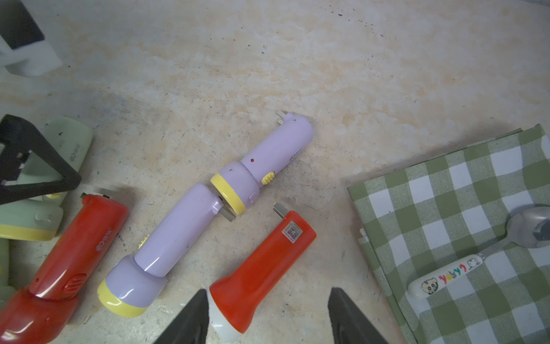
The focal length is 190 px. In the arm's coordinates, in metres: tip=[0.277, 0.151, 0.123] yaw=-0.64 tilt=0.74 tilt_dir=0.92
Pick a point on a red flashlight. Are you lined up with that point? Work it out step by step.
Red flashlight: pixel (261, 268)
Where the gripper would land if lowered straight down: (271, 270)
Offset right in the picture ~ -0.009 m
Offset up in the picture ~ 0.002 m
Picture right, in the arm's axes = (cos(yaw), sin(yaw)) = (cos(-0.64), sin(-0.64)) = (0.802, -0.597)
Picture up, in the arm's axes = (-sin(yaw), cos(yaw)) = (0.597, 0.802)
Move = offset right * picture right + offset up * picture up = -0.009 * (0.802, -0.597) + 0.002 * (0.597, 0.802) = (-0.006, 0.007) m
Target = tip + move = (0.277, 0.151) + (-0.006, 0.007) = (0.271, 0.158) m
Length of the move = sqrt((-0.006)**2 + 0.007**2) = 0.009 m
Lined up (within 0.02 m)? 0.009 < 0.02, so yes
